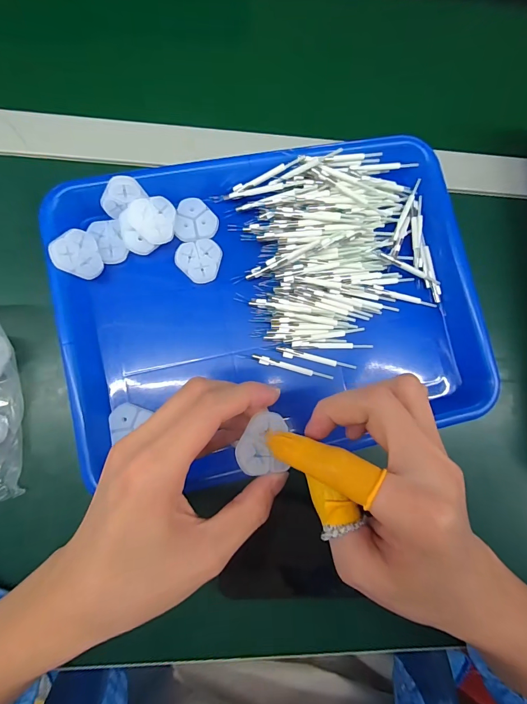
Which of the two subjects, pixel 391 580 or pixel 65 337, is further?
pixel 65 337

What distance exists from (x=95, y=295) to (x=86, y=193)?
0.08 metres

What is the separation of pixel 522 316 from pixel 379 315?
5.76 inches

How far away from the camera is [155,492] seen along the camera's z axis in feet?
0.55

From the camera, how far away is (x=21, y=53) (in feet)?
1.95

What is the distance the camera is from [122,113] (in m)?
0.74

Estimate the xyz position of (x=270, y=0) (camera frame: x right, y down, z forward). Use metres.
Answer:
(0.012, -0.612, 0.627)

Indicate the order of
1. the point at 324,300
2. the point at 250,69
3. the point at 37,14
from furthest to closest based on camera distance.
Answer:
the point at 250,69 → the point at 37,14 → the point at 324,300

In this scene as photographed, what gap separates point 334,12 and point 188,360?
27.69 inches

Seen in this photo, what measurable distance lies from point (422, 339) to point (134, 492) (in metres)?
0.26

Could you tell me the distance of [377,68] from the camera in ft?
2.20

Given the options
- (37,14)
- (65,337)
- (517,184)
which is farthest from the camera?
(37,14)

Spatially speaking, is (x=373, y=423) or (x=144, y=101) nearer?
(x=373, y=423)

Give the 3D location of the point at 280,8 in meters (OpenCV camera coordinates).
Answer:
(0.030, -0.606, 0.635)

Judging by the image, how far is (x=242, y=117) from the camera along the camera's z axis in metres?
0.80

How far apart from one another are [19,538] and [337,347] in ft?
0.94

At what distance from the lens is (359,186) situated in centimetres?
29.2

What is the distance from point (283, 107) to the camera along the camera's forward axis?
77.2 centimetres

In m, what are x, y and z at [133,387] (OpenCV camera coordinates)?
(-0.104, 0.028, 0.287)

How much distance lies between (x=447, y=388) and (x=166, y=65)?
2.598 feet

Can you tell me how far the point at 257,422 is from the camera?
0.698 feet

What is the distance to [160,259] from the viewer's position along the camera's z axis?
302 millimetres

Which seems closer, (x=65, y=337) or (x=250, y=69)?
(x=65, y=337)
